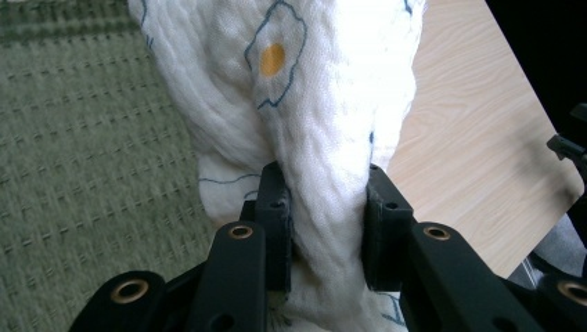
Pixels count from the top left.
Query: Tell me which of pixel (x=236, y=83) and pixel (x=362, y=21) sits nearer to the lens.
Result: pixel (x=362, y=21)
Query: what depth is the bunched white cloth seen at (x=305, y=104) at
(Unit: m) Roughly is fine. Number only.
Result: 0.08
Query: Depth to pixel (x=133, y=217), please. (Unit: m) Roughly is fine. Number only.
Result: 0.24
